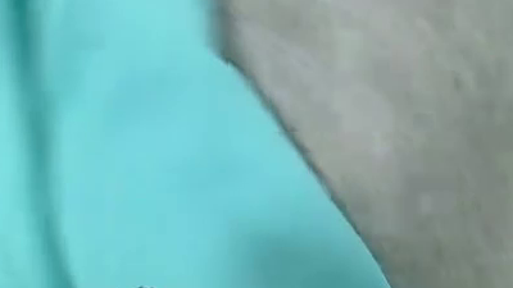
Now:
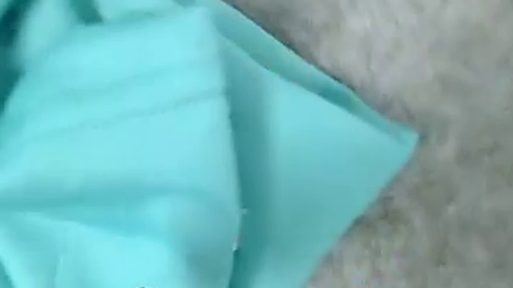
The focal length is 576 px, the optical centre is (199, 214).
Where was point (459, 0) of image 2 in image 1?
[512, 212]
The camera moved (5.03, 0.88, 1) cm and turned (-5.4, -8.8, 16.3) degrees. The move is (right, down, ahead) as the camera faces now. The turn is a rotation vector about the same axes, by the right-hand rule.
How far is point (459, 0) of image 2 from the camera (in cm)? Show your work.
Match in image 1: (512, 212)
Lens distortion: small
Corrected for the turn = (512, 212) rotated by (5.4, 8.8, -16.3) degrees = (619, 43)
Shift in x = 619 - 459 = 160 px
Pixels from centre = 619 - 199 = 420 px
Depth = (focal length * move right - pixels from centre * move ahead) / shift = (576 * 5.03 - 420 * 1) / 160 = (2897.28 - 420) / 160 = 2477.28 / 160 = 15.5 cm
